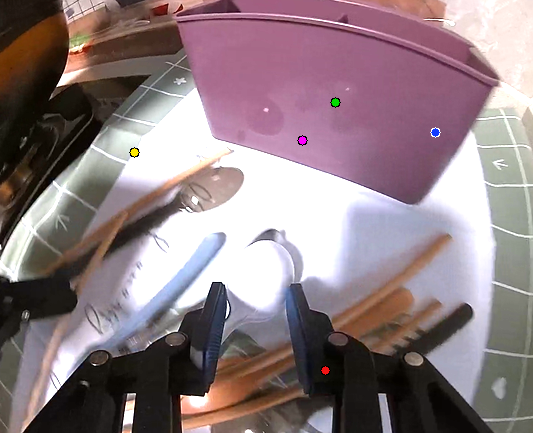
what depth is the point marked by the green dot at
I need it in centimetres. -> 13
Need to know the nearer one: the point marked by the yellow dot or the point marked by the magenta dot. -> point marked by the magenta dot
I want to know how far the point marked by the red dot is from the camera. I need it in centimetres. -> 7
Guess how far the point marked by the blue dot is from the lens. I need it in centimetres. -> 11
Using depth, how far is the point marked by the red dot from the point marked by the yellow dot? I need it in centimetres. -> 21
